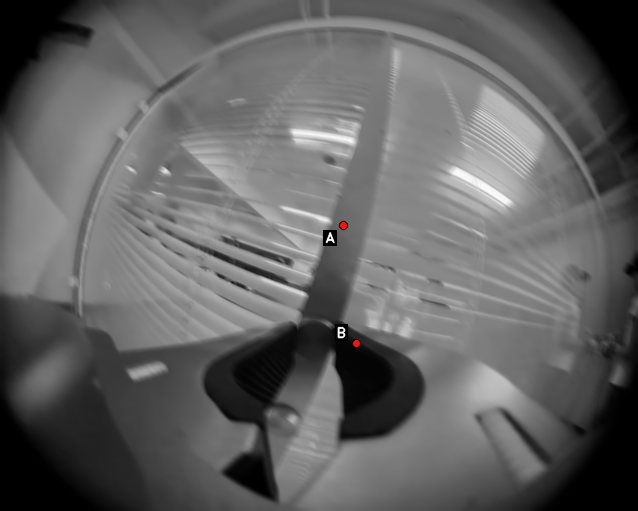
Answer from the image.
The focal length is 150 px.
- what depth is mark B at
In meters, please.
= 0.07
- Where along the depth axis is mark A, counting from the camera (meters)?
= 0.11
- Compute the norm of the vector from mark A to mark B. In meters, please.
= 0.08
